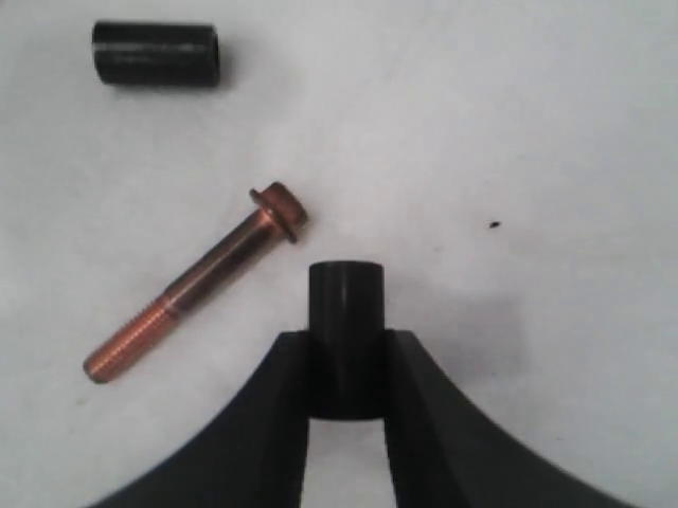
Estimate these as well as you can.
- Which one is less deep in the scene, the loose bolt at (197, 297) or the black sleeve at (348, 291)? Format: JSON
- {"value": "black sleeve"}
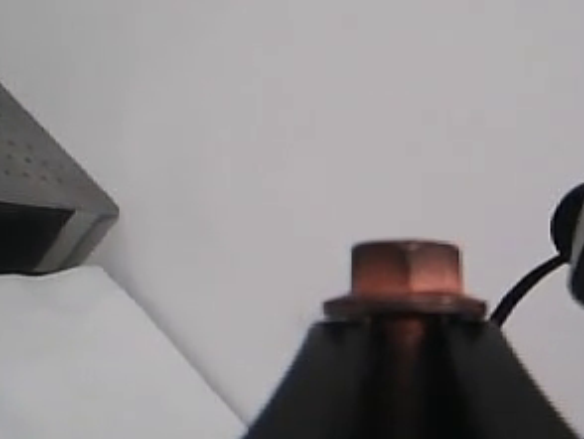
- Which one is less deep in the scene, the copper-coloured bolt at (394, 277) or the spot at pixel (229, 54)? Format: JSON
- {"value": "copper-coloured bolt at (394, 277)"}
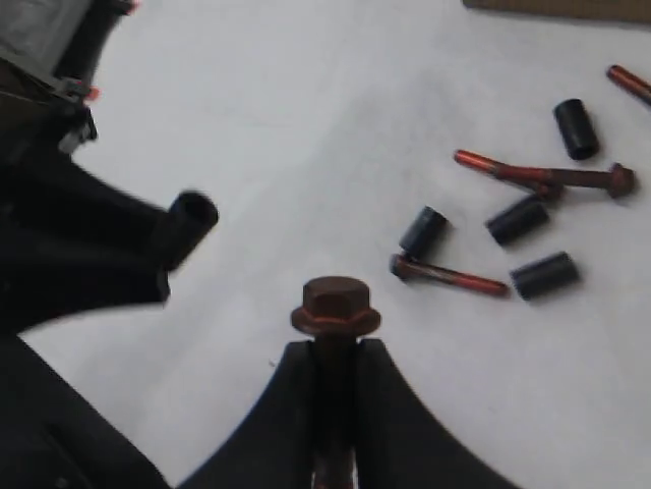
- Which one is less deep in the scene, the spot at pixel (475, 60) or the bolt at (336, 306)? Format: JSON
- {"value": "bolt at (336, 306)"}
